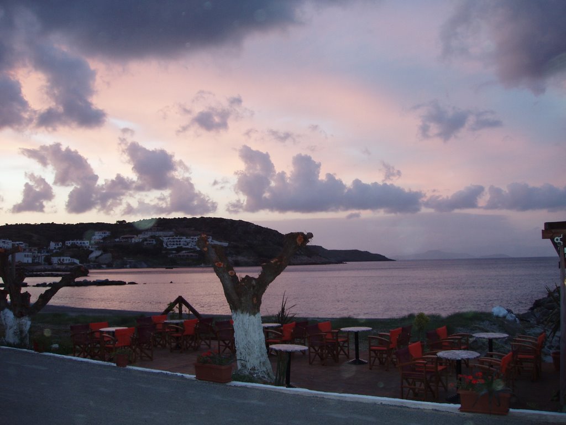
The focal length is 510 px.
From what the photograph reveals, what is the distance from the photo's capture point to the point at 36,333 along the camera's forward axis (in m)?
15.6

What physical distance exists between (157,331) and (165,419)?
6.38 m

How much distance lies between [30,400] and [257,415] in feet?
9.84

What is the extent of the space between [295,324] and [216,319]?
11489 mm

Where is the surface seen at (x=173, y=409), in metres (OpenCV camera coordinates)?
(-1.27, 2.27, 5.88)

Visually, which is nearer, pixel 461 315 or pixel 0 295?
pixel 0 295

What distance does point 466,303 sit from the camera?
134 ft

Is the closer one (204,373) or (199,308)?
(204,373)

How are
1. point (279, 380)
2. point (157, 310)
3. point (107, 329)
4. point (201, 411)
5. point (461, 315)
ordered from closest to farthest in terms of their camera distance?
point (201, 411) < point (279, 380) < point (107, 329) < point (461, 315) < point (157, 310)

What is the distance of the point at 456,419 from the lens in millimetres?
5262

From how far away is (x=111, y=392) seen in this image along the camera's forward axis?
6742mm

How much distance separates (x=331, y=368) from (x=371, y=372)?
78 cm

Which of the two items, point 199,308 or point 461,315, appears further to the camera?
point 199,308

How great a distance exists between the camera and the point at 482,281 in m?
72.2

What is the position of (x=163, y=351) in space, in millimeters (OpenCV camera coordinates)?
(-2649, 3065, 11258)

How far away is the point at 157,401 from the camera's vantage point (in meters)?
6.26

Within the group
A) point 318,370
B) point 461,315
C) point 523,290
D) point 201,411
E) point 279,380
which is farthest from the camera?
point 523,290

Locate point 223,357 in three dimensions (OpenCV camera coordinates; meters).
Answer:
(-0.88, 2.12, 7.42)

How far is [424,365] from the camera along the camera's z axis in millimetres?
6812

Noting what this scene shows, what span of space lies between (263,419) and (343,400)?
1228 millimetres

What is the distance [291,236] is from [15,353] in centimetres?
659

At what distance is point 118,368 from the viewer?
8.53 m

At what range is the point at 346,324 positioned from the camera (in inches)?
643
